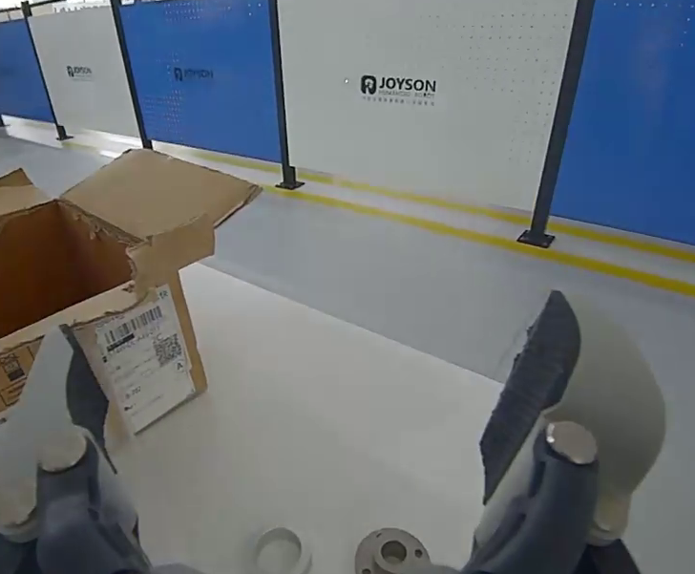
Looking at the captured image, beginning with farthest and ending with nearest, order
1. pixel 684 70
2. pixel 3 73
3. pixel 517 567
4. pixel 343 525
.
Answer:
pixel 3 73, pixel 684 70, pixel 343 525, pixel 517 567

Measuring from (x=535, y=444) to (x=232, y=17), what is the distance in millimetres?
2653

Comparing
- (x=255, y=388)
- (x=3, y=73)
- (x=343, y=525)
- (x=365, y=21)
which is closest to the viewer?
(x=343, y=525)

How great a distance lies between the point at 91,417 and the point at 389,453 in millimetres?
363

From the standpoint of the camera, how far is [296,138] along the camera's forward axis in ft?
7.838

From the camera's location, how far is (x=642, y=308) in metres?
1.591

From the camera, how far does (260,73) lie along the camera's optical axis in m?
2.320

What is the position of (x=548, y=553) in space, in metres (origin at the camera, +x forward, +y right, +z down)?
(0.065, 0.028, 0.038)

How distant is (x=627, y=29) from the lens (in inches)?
57.57

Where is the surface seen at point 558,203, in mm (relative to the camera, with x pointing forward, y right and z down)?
(1863, 834, -318)

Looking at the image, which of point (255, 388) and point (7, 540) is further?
point (255, 388)

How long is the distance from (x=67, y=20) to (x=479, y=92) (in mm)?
2750

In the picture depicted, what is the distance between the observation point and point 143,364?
0.414 meters

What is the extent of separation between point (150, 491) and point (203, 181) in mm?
291

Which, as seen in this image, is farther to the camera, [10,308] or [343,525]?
[10,308]

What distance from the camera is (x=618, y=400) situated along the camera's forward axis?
82 millimetres

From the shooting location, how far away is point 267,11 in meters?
2.136

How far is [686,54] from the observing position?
1.417 m

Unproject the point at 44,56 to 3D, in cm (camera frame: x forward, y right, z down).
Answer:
(303.5, -218.5, -163.0)

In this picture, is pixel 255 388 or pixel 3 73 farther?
pixel 3 73

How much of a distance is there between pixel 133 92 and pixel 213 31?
2.698ft

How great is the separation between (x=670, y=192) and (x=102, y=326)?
74.32 inches

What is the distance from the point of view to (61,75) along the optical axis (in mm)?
3043
